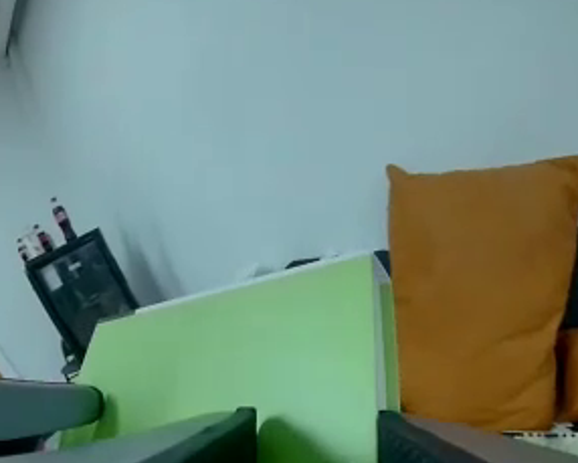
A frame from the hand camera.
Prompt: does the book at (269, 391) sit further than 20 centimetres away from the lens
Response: no

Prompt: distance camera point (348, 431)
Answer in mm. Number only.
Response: 89

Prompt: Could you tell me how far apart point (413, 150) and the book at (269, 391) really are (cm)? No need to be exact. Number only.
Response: 64

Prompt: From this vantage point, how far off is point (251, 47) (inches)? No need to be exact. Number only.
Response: 30

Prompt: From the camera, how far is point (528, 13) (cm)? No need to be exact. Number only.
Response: 39

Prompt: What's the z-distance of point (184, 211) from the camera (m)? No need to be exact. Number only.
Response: 1.25

